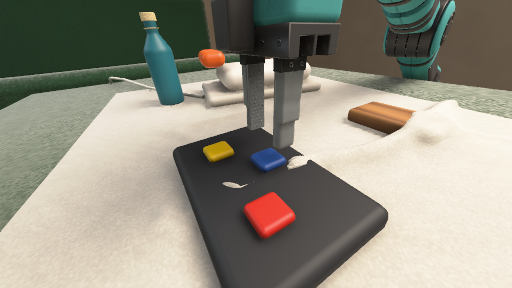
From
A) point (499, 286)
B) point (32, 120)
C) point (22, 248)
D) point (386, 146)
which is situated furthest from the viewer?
point (32, 120)

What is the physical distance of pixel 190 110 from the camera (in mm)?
459

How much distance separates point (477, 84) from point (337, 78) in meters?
1.84

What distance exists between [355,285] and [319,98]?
0.43m

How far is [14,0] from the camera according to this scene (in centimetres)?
114.5

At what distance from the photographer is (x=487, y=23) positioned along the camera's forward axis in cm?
142.6

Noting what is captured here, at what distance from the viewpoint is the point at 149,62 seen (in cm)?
44.7

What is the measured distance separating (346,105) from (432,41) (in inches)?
9.83

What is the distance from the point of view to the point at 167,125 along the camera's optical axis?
0.39m

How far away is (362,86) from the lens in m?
0.56

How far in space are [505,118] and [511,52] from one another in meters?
1.93

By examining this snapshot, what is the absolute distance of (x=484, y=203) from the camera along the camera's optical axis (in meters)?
0.18

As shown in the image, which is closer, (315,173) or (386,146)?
(315,173)

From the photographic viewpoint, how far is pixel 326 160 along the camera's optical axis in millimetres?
222

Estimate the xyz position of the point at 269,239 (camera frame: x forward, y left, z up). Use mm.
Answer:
(130, -10, -68)

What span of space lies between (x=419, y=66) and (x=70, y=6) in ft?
6.73

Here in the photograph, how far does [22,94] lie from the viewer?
2.523ft

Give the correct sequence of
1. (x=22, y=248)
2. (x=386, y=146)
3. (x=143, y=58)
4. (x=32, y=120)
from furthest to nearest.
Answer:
1. (x=143, y=58)
2. (x=32, y=120)
3. (x=386, y=146)
4. (x=22, y=248)

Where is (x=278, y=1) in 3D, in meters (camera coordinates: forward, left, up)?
(0.109, -0.013, 0.085)

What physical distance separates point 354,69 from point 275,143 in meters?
2.77

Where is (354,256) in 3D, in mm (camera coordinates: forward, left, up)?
(141, -76, -87)

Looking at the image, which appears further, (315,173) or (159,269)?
(315,173)

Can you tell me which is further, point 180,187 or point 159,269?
point 180,187
